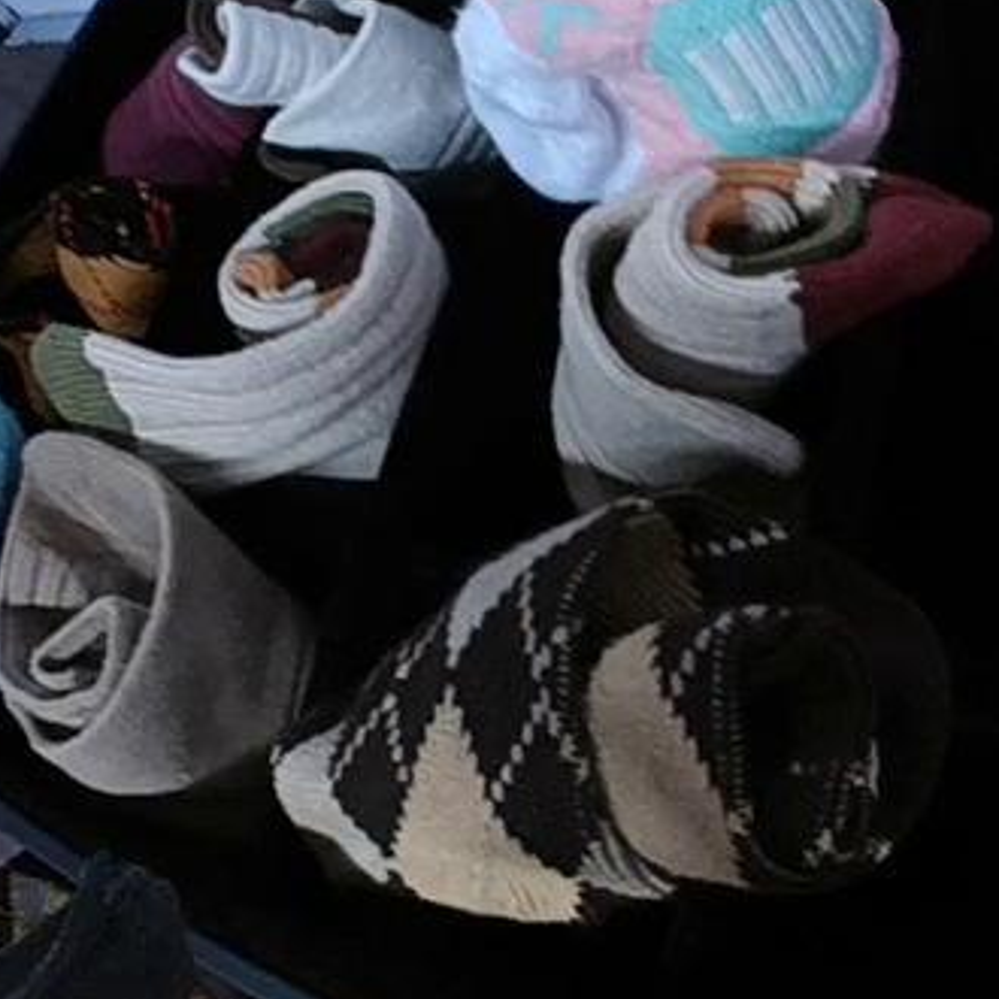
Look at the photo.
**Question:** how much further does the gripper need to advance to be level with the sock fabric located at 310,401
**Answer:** About 10.7cm along the axis.

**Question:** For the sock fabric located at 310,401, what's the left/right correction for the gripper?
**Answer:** Close to 5.5cm left.

